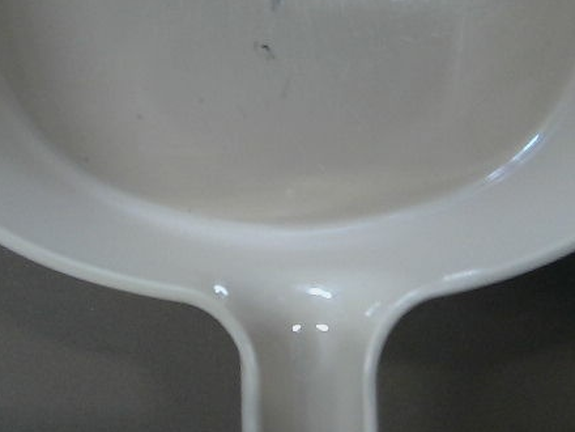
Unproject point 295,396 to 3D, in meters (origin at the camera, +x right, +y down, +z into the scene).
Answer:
(0.002, 0.049, 0.166)

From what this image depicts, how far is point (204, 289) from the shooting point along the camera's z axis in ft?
0.576

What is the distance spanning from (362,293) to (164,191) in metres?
0.072

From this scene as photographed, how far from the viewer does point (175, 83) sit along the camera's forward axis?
195mm

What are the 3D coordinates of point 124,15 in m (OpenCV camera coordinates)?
(-0.052, -0.064, 0.194)

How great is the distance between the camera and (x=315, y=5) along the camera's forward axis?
19.3 centimetres

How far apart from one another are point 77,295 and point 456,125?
13.6 cm

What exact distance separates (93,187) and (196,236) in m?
0.038

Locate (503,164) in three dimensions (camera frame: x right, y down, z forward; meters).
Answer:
(0.070, -0.017, 0.200)

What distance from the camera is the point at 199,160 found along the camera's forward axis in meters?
0.197

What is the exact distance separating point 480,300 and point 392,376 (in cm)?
3.8

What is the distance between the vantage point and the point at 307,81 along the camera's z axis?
19.5cm

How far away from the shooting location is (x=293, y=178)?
19.7 cm

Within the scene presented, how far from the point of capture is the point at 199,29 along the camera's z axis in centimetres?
19.4

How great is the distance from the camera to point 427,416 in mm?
202

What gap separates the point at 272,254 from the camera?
0.613 ft

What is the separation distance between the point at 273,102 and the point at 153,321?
3.22 inches

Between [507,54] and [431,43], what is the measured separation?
0.024 metres
